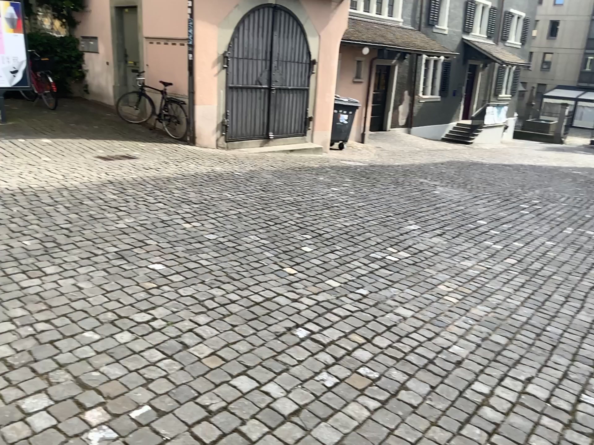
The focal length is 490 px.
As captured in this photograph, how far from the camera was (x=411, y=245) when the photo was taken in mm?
4688

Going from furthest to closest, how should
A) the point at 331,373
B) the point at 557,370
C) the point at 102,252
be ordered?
the point at 102,252 > the point at 557,370 > the point at 331,373

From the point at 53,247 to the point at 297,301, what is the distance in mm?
1783

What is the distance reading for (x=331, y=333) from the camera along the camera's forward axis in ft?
9.11

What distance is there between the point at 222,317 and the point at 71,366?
0.84 m

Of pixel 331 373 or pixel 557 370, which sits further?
pixel 557 370

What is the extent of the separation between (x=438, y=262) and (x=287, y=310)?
186 cm

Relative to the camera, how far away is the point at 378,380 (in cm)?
240

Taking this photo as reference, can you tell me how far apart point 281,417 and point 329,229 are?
2.97 m

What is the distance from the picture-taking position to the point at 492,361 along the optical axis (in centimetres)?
271

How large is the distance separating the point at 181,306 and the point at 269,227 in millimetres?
1928

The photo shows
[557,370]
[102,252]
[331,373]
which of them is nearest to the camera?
[331,373]

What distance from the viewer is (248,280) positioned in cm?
339

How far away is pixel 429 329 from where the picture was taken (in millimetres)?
2994

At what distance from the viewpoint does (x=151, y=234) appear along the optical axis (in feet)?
13.3

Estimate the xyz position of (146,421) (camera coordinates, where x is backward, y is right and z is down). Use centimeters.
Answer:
(-193, -57, 78)

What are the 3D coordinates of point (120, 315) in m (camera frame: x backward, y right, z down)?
(-2.69, -0.94, 0.51)

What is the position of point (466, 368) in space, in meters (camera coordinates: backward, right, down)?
(-2.60, 0.92, 0.77)

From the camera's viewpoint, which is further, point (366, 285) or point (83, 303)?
point (366, 285)

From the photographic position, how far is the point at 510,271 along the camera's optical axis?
431 centimetres

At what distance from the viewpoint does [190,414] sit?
1998 mm

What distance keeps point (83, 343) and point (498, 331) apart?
7.93 feet

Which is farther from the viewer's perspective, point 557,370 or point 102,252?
point 102,252
